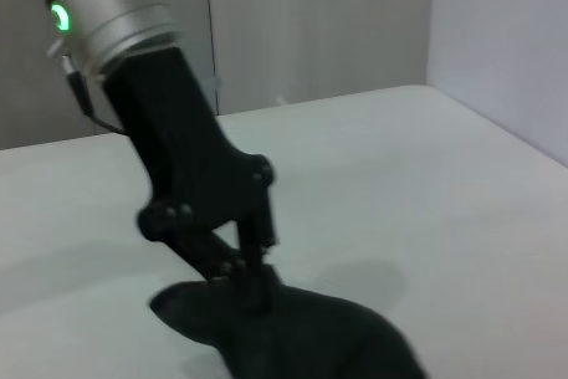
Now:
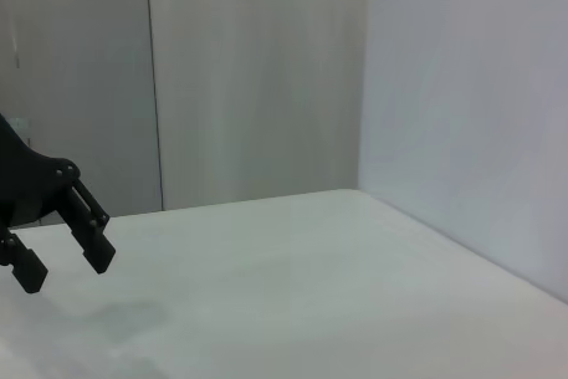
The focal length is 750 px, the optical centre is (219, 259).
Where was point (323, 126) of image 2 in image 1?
[390, 6]
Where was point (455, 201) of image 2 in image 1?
[539, 104]
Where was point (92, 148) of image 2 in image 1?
hidden
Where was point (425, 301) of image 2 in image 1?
[500, 224]
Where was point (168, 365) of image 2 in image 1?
hidden
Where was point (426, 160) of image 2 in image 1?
[508, 55]
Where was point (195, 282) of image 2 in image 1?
hidden
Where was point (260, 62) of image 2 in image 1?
out of view
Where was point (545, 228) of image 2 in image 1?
out of view
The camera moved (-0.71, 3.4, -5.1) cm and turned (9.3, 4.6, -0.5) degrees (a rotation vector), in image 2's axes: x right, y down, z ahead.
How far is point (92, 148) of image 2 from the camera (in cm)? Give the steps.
Same point in image 1: hidden, so can't triangulate
Estimated depth ≈ 177.5 cm
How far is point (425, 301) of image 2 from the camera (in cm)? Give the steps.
Same point in image 1: (500, 224)
Lens distortion: small
With the camera's turn undone = (500, 224) rotated by (-9.3, -4.6, 0.5) degrees = (434, 348)
Disparity in y = 348 - 301 = 47 px
Pixels from centre = 348 - 259 = 89 px
Depth = (focal length · move down - pixels from centre · move ahead) / disparity = (750 · 3.4 - 89 · (-5.1)) / 47 = (2550 - (-453.9)) / 47 = 3003.9 / 47 = 63.9 cm
